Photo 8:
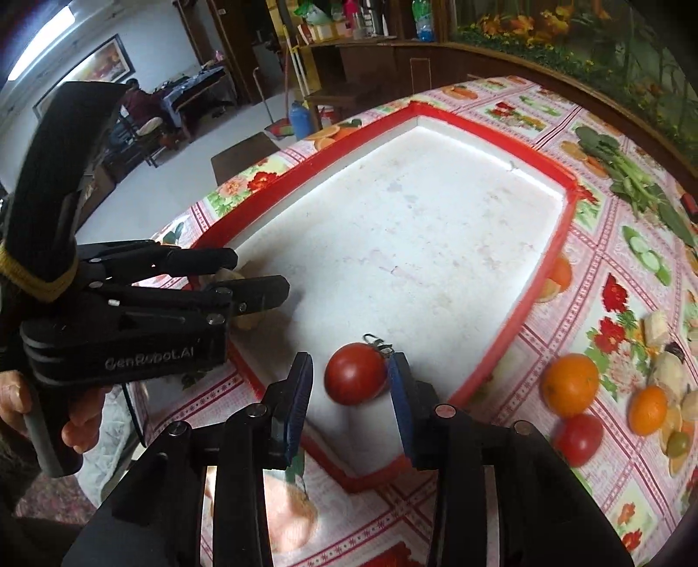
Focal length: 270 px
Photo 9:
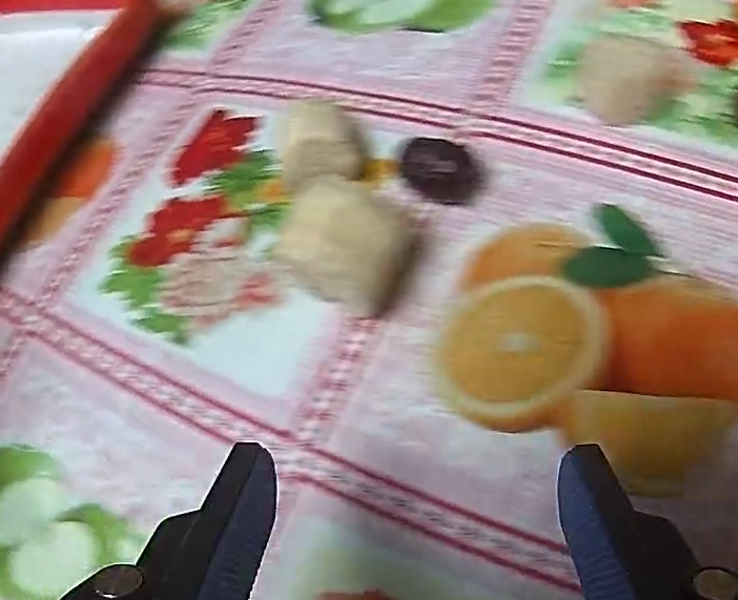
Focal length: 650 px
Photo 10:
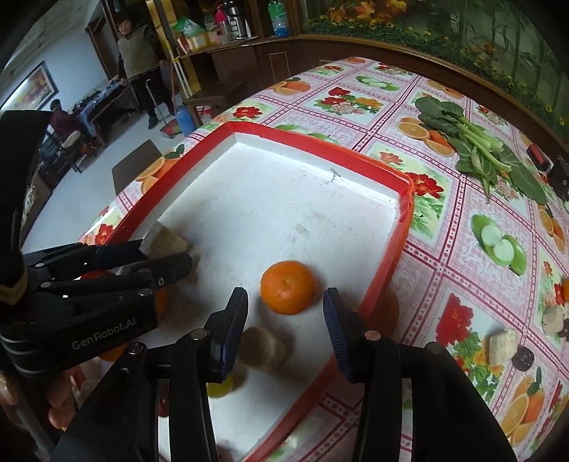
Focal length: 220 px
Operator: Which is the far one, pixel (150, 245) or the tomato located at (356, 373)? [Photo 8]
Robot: Pixel (150, 245) is the farther one.
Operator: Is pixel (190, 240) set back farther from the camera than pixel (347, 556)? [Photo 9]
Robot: yes
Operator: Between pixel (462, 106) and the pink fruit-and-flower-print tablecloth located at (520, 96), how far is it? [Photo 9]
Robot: Somewhere around 2.1 centimetres.
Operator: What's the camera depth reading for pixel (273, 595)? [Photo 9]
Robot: About 14.9 centimetres.
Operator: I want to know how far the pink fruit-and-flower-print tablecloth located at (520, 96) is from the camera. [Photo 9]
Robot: Depth: 21.1 centimetres.
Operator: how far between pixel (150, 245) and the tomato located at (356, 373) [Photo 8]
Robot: I get 15.5 centimetres.
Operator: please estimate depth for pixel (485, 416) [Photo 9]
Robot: That's 16.0 centimetres.
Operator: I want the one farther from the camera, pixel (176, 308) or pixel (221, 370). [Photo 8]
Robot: Pixel (221, 370) lies farther out.
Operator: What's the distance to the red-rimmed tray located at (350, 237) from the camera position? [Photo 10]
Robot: 15.5 centimetres, roughly.
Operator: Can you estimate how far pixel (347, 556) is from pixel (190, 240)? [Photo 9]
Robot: It's about 11.9 centimetres.
